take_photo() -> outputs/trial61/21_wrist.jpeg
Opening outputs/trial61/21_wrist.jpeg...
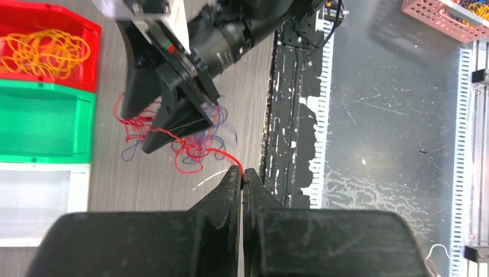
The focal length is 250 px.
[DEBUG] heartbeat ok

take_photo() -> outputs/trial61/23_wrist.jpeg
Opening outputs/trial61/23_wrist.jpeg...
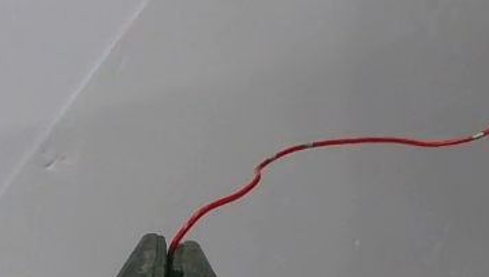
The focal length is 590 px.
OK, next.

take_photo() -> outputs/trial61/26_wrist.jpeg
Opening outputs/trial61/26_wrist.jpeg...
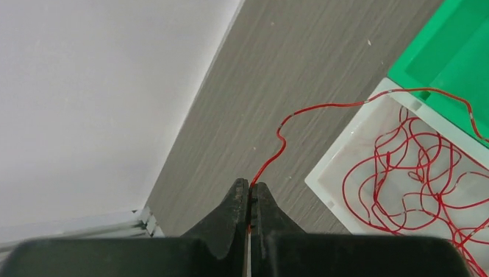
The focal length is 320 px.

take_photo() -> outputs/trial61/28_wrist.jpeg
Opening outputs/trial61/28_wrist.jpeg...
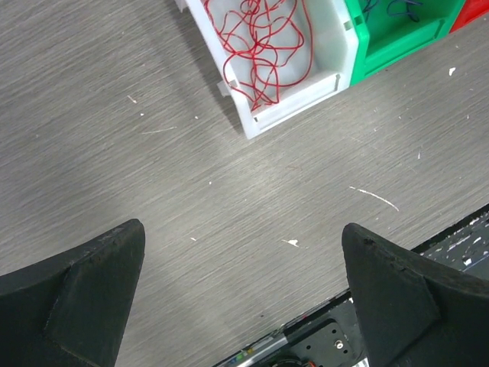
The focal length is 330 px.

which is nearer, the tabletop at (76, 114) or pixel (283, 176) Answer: the tabletop at (76, 114)
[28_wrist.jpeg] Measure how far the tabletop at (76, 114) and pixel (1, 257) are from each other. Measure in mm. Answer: approximately 176 mm
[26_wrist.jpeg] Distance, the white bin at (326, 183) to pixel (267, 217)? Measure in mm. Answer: approximately 216 mm
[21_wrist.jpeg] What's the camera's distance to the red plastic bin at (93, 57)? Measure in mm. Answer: approximately 425 mm
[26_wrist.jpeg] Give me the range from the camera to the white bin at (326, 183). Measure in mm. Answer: approximately 299 mm
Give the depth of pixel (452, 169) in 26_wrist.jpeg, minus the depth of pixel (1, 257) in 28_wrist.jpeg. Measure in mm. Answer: -68 mm
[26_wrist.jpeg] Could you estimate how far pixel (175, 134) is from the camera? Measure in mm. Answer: approximately 592 mm
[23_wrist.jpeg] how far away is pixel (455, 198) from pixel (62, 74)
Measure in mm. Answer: approximately 460 mm
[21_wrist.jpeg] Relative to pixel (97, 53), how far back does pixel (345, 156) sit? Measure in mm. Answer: approximately 110 mm
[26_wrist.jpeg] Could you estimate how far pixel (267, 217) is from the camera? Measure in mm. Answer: approximately 95 mm
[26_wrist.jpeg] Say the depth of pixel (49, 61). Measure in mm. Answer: approximately 400 mm
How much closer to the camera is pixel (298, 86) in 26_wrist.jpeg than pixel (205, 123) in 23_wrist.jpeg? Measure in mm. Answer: 228 mm
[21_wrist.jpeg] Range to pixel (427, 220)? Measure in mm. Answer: approximately 574 mm
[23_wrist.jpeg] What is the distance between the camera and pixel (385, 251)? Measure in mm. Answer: approximately 699 mm
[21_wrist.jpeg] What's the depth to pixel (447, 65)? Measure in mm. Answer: approximately 602 mm
